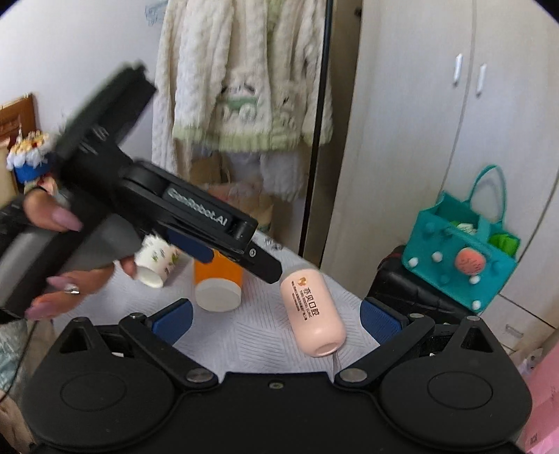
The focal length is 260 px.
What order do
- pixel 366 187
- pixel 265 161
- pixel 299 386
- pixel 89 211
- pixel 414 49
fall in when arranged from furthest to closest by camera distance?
pixel 265 161 > pixel 366 187 > pixel 414 49 > pixel 89 211 > pixel 299 386

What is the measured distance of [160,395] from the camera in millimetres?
47

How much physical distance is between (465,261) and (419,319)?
574 mm

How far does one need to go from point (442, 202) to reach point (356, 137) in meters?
0.352

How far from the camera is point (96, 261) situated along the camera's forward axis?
0.150m

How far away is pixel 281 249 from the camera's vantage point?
0.451 meters

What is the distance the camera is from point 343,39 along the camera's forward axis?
739mm

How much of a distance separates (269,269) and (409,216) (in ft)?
2.446

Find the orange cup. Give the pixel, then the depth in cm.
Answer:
(218, 283), 30.8 cm

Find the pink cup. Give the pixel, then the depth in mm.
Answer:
(314, 311), 286 mm

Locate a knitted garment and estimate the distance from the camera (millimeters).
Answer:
(245, 80), 585 millimeters

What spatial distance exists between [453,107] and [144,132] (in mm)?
1458

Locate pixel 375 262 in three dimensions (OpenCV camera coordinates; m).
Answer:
(0.385, 0.075, 0.962)

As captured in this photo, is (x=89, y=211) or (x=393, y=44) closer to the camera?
(x=89, y=211)

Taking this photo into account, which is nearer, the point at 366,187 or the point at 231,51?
the point at 231,51

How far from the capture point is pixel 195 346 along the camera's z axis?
0.291 meters

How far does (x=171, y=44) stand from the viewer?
2.136 ft

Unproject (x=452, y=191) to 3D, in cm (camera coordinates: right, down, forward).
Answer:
(53.6, -15.8, 65.1)

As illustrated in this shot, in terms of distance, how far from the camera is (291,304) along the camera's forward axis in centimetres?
31.2

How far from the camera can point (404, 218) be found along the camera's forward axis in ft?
2.645
